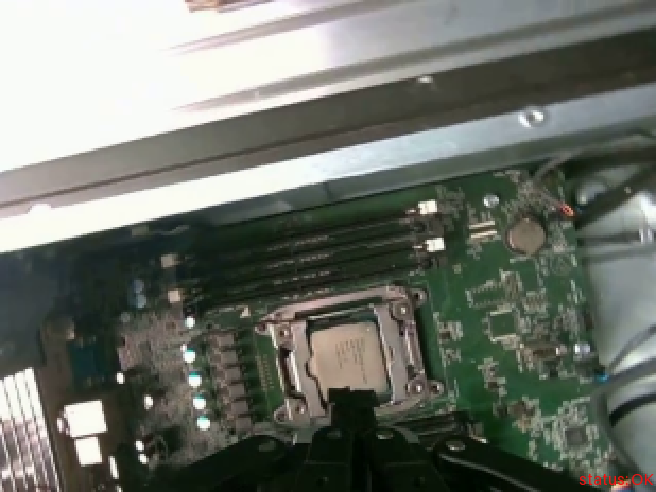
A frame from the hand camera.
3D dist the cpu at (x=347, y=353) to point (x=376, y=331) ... 2.1 cm.
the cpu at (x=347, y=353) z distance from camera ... 23.7 cm.
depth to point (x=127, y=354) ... 25.2 cm.
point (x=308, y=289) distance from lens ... 24.4 cm.
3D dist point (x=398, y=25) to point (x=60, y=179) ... 23.6 cm.
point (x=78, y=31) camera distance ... 26.9 cm.
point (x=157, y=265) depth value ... 24.9 cm.
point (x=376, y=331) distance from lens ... 23.7 cm.
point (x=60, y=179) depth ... 9.6 cm.
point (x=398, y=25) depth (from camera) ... 26.0 cm.
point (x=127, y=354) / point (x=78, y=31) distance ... 21.8 cm.
